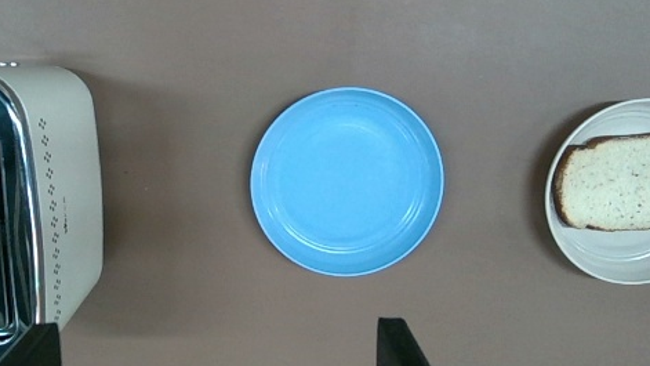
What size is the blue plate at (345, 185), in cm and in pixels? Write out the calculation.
Physical size ~ 19.8 cm
Edges: (251, 181), (443, 181)
Size in pixels = 443 - 251 = 192 px
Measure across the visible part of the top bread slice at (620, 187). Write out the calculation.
Physical size ~ 10.0 cm
Edges: (618, 135), (623, 229)
Size in pixels = sqrt((623 - 618)**2 + (229 - 135)**2) = 94 px
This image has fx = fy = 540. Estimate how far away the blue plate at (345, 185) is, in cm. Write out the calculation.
Distance from the camera = focal length * physical size / size in pixels = 540 * 19.8 / 192 = 55.7 cm
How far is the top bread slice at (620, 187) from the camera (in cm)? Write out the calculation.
Distance from the camera = focal length * physical size / size in pixels = 540 * 10.0 / 94 = 57.4 cm
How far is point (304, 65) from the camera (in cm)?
55.6
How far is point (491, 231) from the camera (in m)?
0.58
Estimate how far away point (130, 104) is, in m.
0.56
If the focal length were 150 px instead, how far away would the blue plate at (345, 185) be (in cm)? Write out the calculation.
Distance from the camera = focal length * physical size / size in pixels = 150 * 19.8 / 192 = 15.5 cm
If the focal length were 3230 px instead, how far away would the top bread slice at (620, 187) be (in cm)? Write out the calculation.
Distance from the camera = focal length * physical size / size in pixels = 3230 * 10.0 / 94 = 343.6 cm
